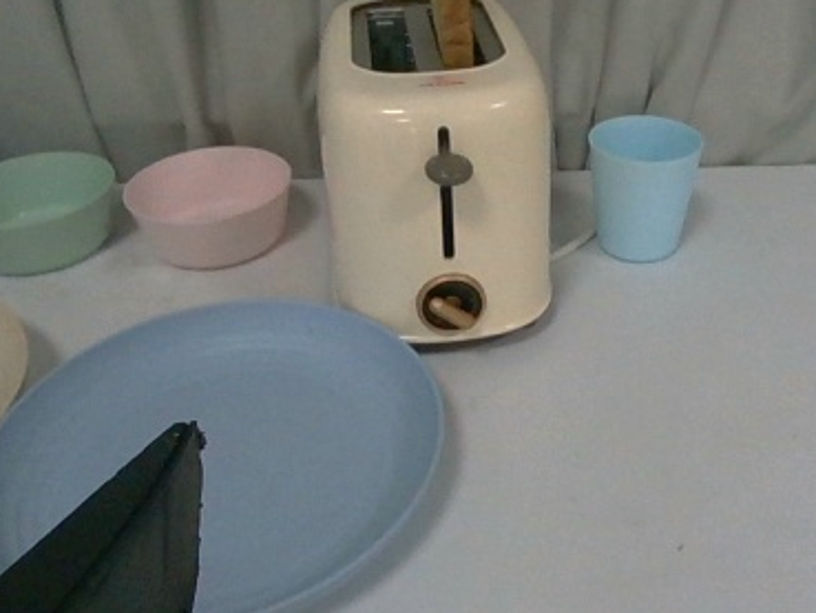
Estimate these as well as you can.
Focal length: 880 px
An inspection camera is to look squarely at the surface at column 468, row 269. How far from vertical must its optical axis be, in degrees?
83

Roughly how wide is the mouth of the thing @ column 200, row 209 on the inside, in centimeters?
10.5

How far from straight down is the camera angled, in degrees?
54

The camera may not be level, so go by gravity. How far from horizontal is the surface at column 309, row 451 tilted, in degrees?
2

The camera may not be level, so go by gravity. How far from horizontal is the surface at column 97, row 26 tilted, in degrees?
86

